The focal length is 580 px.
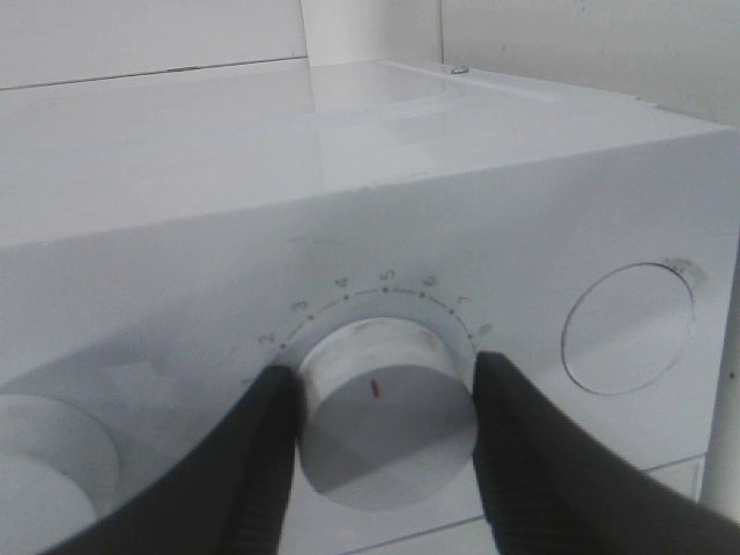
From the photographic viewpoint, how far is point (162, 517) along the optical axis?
0.069 meters

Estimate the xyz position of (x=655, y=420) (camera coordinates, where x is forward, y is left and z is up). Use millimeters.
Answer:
(148, -72, -41)

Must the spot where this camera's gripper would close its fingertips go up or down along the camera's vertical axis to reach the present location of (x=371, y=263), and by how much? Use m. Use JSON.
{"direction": "up", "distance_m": 0.030}

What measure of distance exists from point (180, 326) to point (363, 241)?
0.039 m

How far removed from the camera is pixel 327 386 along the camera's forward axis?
0.348ft

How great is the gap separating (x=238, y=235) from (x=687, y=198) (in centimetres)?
9.4

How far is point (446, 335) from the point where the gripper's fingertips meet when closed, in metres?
0.022

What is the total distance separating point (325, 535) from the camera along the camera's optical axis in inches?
5.61

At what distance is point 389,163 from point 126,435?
7.8 centimetres

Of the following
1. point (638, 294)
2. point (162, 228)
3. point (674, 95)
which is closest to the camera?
point (162, 228)

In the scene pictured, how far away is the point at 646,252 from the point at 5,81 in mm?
587

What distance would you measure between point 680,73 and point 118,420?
16.7cm

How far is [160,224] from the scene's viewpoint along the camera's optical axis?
10.5 cm

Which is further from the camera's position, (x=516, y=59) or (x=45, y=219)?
(x=516, y=59)

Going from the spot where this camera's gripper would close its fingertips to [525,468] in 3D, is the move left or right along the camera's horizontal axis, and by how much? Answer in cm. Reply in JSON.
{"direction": "right", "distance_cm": 2.2}

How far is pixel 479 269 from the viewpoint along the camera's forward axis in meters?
0.121

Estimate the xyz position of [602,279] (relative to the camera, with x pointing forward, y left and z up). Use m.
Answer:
(0.128, -0.051, -0.005)

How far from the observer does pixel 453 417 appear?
0.362 ft

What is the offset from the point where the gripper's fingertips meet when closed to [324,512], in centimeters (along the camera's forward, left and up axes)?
(1.9, 1.1, -3.0)

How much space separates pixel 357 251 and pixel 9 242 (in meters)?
0.062

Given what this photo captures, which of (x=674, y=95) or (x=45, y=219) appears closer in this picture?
(x=45, y=219)

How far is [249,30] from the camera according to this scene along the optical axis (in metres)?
0.583

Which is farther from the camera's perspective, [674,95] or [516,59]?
[516,59]

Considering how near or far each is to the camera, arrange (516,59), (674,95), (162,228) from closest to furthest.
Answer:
(162,228), (674,95), (516,59)

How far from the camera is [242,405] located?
9.9 cm

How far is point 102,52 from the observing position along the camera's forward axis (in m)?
0.549

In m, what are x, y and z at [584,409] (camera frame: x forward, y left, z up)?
(0.142, -0.052, -0.037)
